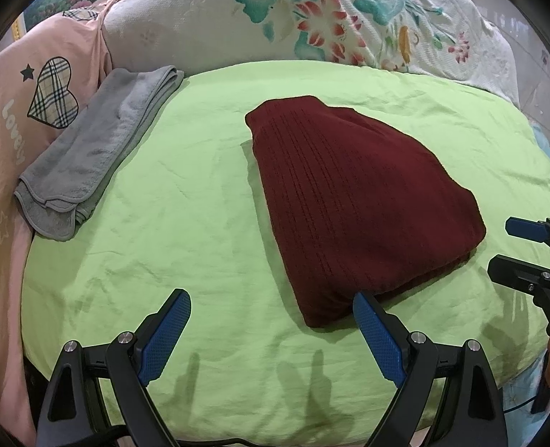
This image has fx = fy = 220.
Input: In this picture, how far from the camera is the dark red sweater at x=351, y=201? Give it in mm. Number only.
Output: 160
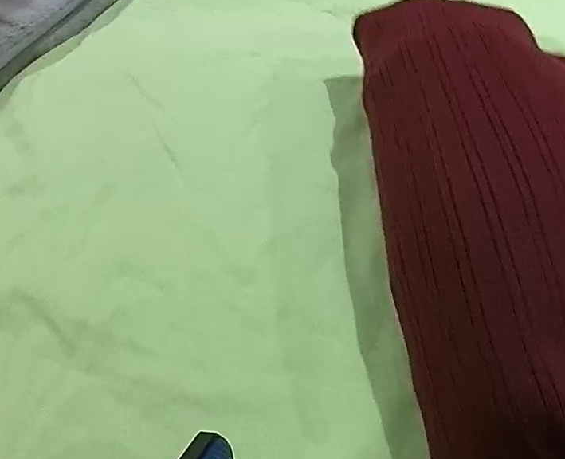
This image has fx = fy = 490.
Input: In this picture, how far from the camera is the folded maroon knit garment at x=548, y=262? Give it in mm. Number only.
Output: 129
